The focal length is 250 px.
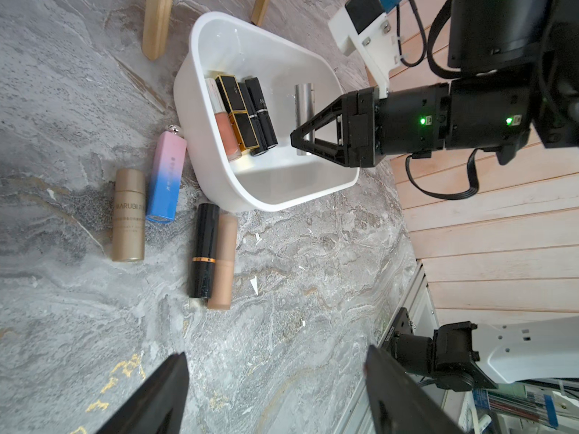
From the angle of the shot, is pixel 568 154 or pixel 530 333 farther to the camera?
pixel 568 154

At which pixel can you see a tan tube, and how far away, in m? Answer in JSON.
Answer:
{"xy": [223, 261], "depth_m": 0.219}

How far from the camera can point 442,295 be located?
70.8cm

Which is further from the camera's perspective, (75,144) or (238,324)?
(238,324)

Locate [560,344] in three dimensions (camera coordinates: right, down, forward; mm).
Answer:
(334, 147, 321)

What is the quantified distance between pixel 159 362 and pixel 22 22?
240 mm

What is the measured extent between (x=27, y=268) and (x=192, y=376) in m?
0.136

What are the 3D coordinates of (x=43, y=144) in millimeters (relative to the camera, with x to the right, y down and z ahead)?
(-161, -45, 154)

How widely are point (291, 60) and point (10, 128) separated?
0.260 metres

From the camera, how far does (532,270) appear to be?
1.924ft

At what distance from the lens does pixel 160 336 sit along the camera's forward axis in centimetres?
18.6

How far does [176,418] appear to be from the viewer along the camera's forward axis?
8.1cm

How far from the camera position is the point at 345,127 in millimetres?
240

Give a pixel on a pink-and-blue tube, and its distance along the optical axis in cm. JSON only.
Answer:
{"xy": [165, 181], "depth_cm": 19.1}

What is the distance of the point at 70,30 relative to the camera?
176mm

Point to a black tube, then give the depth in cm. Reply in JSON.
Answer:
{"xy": [204, 250], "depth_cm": 20.9}

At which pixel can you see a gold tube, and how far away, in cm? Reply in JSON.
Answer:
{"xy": [128, 214], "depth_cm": 16.8}

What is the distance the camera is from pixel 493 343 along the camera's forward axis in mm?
370

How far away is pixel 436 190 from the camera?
2.135ft

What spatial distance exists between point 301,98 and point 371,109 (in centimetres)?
8.0

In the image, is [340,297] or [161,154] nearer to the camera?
[161,154]
